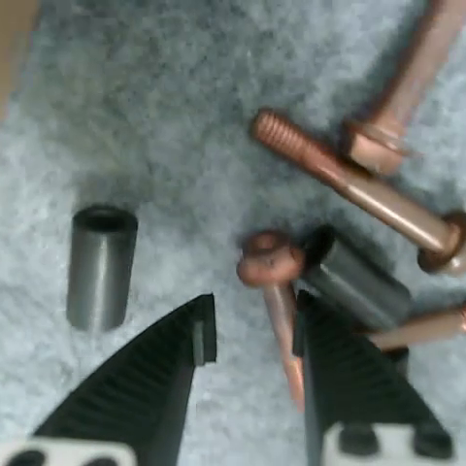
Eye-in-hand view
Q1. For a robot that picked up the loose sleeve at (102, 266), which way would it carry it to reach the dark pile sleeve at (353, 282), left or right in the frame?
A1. Right.

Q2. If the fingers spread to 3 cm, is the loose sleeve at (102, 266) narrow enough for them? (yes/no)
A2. Yes.

